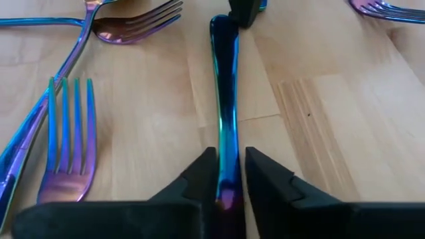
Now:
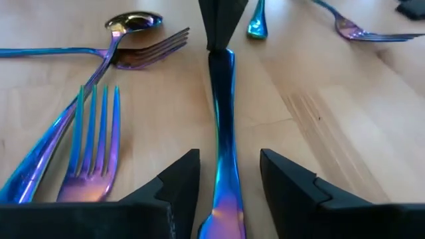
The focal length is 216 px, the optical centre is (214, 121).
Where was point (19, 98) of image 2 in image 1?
out of view
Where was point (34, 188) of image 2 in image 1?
moved
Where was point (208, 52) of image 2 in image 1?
moved
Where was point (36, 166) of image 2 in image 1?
moved
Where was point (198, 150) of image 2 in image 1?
on the gripper
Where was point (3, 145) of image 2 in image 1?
out of view
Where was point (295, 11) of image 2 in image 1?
out of view
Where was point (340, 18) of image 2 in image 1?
out of view
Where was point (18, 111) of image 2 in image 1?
out of view
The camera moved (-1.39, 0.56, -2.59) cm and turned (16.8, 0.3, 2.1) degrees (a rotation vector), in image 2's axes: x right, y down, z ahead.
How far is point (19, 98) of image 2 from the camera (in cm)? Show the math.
Match in image 1: out of view, so can't triangulate
Depth ≈ 13.9 cm
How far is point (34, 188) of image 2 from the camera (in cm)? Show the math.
Match in image 1: it moved, so can't triangulate
Depth ≈ 9.7 cm
